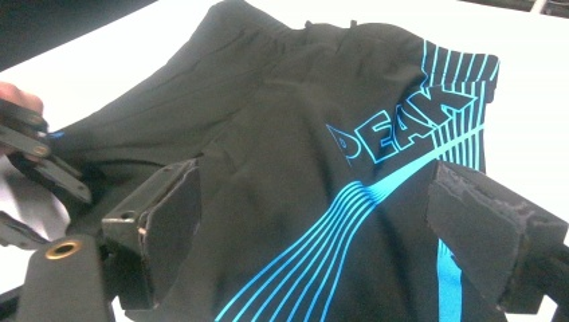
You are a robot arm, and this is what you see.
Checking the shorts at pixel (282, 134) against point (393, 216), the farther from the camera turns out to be the shorts at pixel (282, 134).
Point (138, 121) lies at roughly 30.4 centimetres from the camera.
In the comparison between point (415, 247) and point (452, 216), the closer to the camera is point (452, 216).
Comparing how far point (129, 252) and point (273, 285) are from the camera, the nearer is point (129, 252).
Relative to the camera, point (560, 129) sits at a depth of 22.0 centimetres.
